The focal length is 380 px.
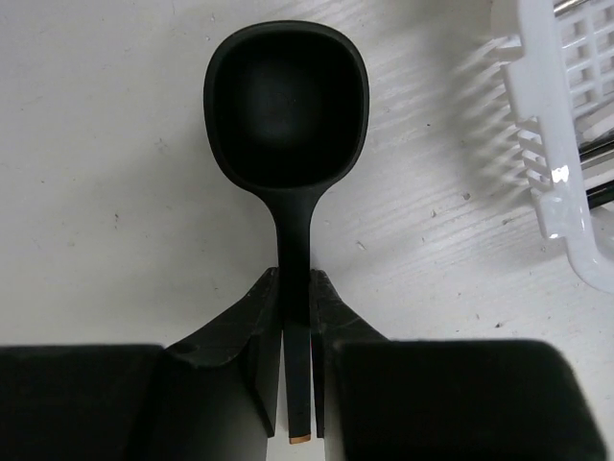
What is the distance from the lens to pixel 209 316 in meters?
0.16

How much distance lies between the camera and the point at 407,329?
0.16 meters

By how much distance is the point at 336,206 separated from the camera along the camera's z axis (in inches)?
5.50

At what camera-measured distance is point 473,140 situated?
13.1cm

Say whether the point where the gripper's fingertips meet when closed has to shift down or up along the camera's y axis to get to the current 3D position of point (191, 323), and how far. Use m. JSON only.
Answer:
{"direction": "down", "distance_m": 0.021}

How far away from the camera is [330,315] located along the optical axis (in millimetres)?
94

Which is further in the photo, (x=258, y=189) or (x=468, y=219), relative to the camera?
(x=468, y=219)

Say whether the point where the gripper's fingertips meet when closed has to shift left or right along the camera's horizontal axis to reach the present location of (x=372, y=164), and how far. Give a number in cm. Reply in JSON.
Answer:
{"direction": "right", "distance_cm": 2.8}

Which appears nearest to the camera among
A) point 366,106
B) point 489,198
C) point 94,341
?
point 366,106

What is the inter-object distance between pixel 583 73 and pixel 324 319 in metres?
0.12

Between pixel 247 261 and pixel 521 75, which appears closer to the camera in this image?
pixel 521 75

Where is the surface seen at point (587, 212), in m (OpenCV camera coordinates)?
(0.075, -0.006, 0.101)

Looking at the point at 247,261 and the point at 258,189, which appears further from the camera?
the point at 247,261

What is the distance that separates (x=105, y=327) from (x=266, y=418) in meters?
0.10

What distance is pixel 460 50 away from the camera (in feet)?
0.39

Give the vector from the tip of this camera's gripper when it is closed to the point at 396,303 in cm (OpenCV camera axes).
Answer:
(4.2, 1.2, 0.6)

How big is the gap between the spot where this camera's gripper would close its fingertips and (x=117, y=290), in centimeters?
7.3

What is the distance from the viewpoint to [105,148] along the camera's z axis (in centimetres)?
13.1

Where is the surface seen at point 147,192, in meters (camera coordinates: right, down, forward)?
(-0.060, -0.016, 0.137)

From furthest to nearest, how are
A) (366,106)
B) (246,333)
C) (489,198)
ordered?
(489,198) > (366,106) > (246,333)

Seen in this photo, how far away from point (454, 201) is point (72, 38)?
14.0 centimetres

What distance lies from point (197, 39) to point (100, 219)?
74 millimetres

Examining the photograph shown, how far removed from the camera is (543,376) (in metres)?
0.03

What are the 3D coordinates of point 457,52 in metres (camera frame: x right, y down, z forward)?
(0.048, -0.059, 0.120)

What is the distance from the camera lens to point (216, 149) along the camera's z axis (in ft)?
0.37

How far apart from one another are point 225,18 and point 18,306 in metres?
0.14

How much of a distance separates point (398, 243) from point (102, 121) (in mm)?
115
